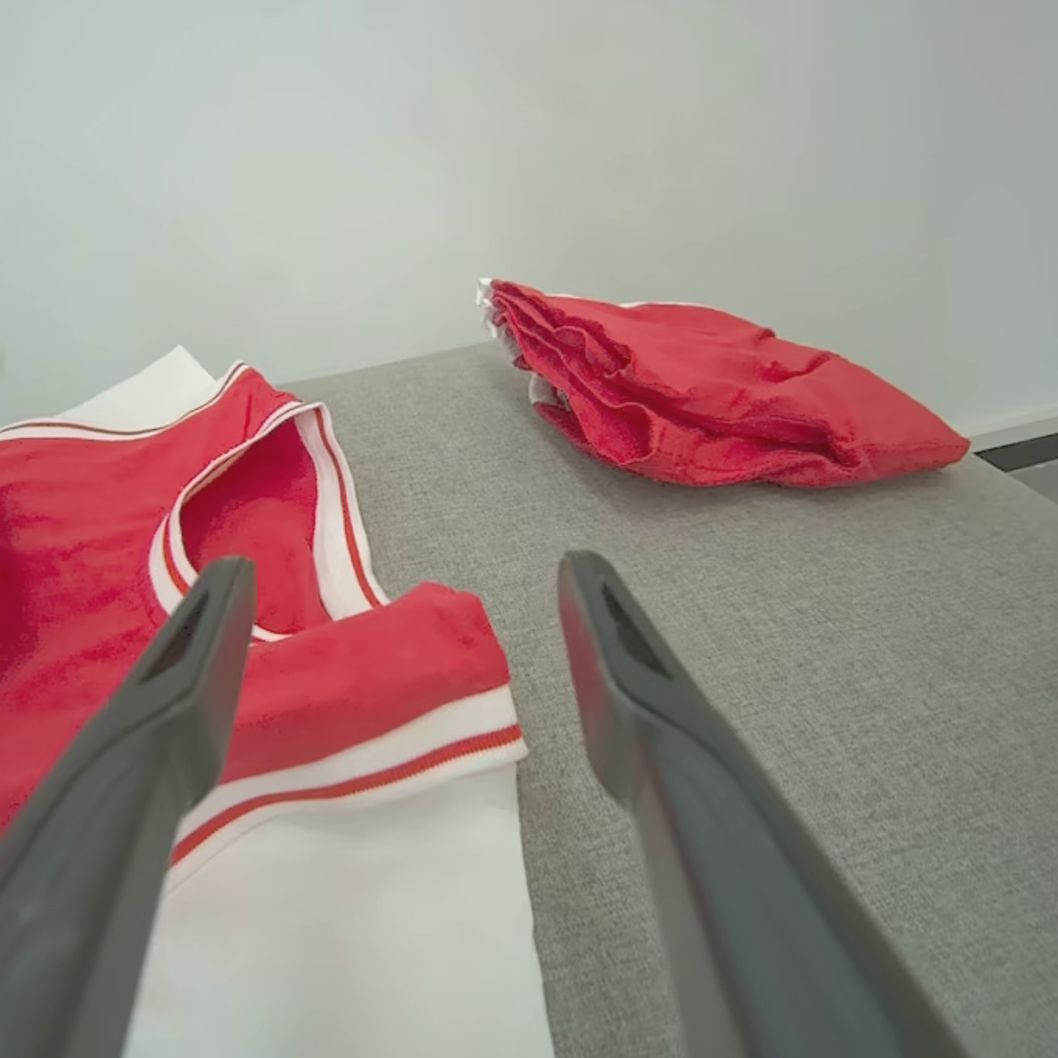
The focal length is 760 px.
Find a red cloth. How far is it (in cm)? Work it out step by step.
Location: (690, 400)
Opposite edges: (533, 374), (949, 427)
Size in pixels = √((949 − 533)² + (427 − 374)²) = 419 px
Real size ≈ 16.7 cm
Depth = focal length × real size / size in pixels = 760 × 16.7 / 419 = 30.3 cm
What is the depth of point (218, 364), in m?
0.612
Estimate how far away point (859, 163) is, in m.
0.632
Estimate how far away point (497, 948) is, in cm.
16.7
